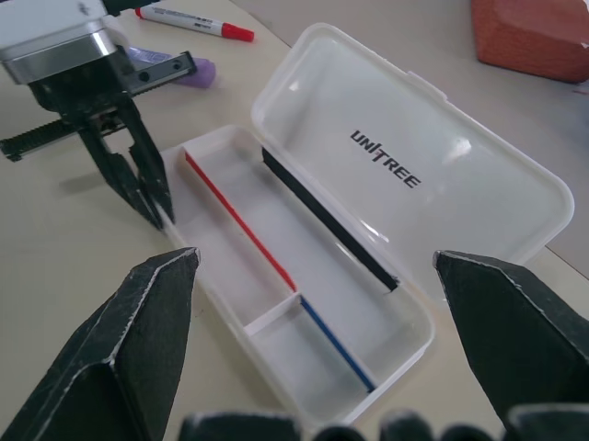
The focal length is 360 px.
depth check: pixel (x=281, y=249) vs the purple marker at (x=204, y=74), which is farther
Tell me briefly. Probably the purple marker at (x=204, y=74).
Does pixel (x=357, y=185) appear closer to the camera than pixel (x=166, y=31) in this picture? Yes or no? yes
Which one is closer to the lens, pixel (x=263, y=150) or pixel (x=490, y=174), in this image? Answer in a sentence. Pretty sure it's pixel (x=490, y=174).
Need depth of pixel (x=249, y=245) from the camera. Answer in centimetres. Roughly is fine. Answer in a sentence. Its depth is about 22 centimetres.
